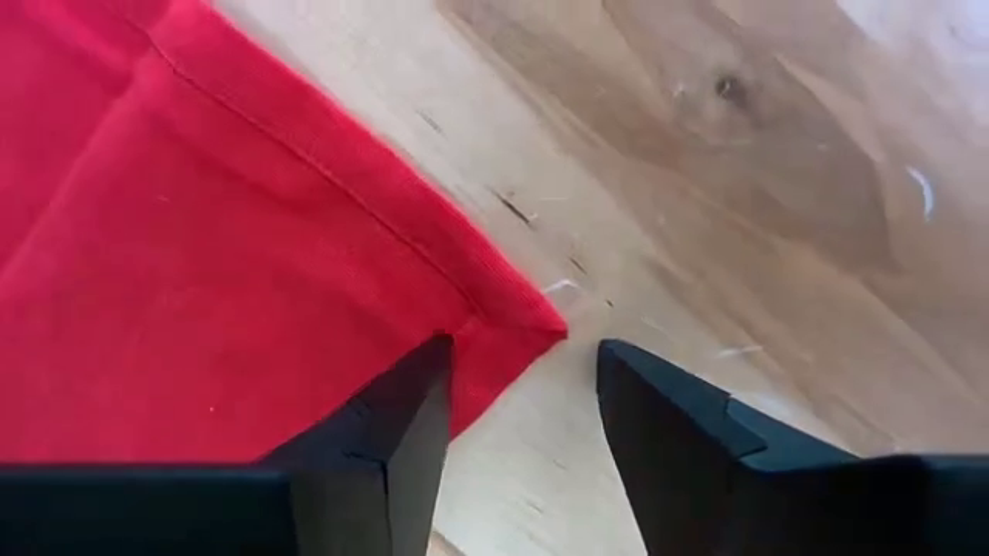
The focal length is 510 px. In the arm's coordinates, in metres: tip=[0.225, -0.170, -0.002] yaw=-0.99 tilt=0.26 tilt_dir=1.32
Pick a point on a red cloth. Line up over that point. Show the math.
Red cloth: pixel (238, 257)
Spot straight below the gripper: (540, 360)
Offset right in the picture ≈ -0.068 m
Offset up in the picture ≈ 0.022 m
Picture right, in the arm's axes = (cos(yaw), sin(yaw)) = (cos(-0.99), sin(-0.99)) = (0.549, -0.836)
Picture up, in the arm's axes = (-sin(yaw), cos(yaw)) = (0.836, 0.549)
Move = offset right * picture right + offset up * picture up = -0.068 * (0.549, -0.836) + 0.022 * (0.836, 0.549) = (-0.019, 0.069) m
Target = tip + move = (0.225, -0.170) + (-0.019, 0.069) = (0.206, -0.101) m
Distance to move = sqrt((-0.019)^2 + 0.069^2) = 0.072 m
Already lined up (within 0.02 m)? 0.072 >= 0.02, so no
